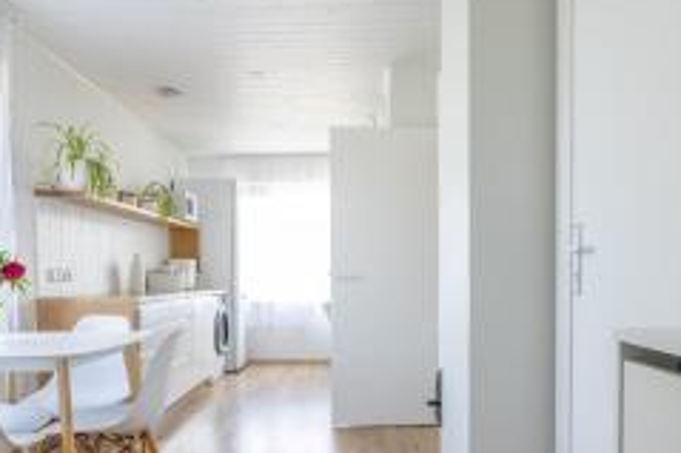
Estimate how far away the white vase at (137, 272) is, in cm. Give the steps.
Opposite edges: (138, 253), (138, 296)
Actual size ≈ 39.7 cm
Apparent size = 296 − 253 = 43 px
Focal length ≈ 600 px
Depth = focal length × actual size / apparent size = 600 × 39.7 / 43 = 554.0 cm
